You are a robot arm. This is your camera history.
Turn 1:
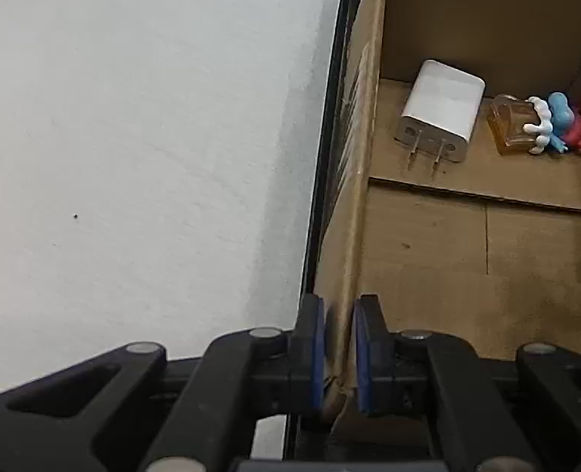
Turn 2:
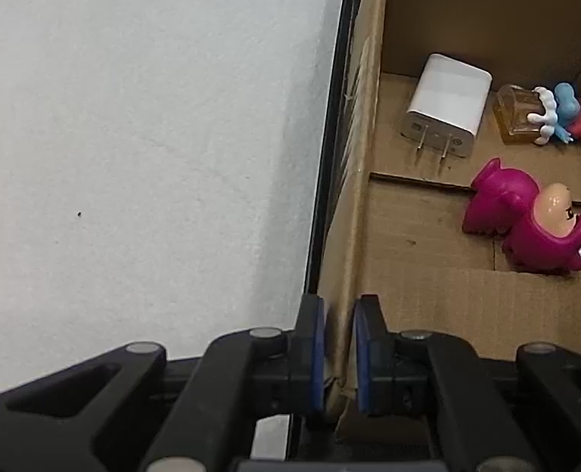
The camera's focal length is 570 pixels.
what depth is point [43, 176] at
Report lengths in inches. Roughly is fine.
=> About 11 in.
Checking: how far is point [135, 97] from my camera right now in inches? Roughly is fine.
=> About 12 in.
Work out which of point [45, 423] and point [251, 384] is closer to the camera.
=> Point [45, 423].
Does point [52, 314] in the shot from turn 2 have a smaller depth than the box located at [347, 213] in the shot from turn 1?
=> No.
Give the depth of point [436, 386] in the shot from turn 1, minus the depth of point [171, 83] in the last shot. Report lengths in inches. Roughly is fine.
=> -9 in.
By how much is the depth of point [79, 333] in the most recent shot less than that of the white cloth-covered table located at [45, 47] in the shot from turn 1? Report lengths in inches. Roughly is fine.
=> 3 in.
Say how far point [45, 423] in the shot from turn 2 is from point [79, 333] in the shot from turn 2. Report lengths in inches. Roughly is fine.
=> About 8 in.
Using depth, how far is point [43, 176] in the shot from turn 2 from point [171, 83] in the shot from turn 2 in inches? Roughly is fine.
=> About 4 in.
